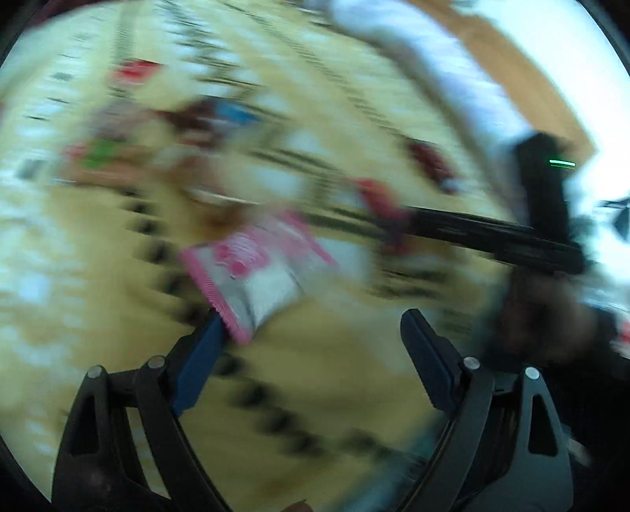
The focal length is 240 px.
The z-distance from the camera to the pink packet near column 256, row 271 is 12.4 cm.
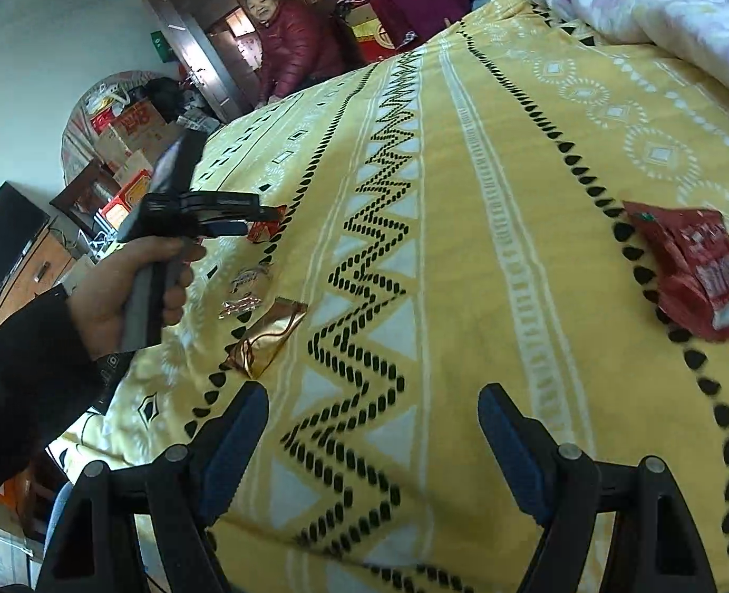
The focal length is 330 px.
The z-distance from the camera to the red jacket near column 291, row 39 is 116.9 cm.
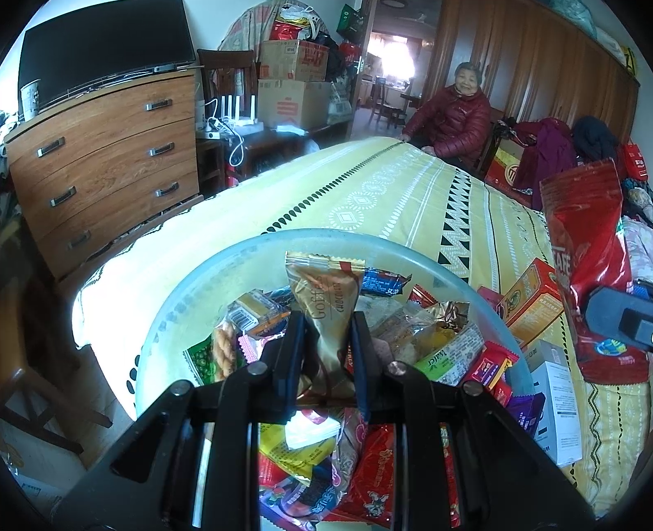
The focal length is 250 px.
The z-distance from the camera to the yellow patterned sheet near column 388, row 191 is 65.5 cm.
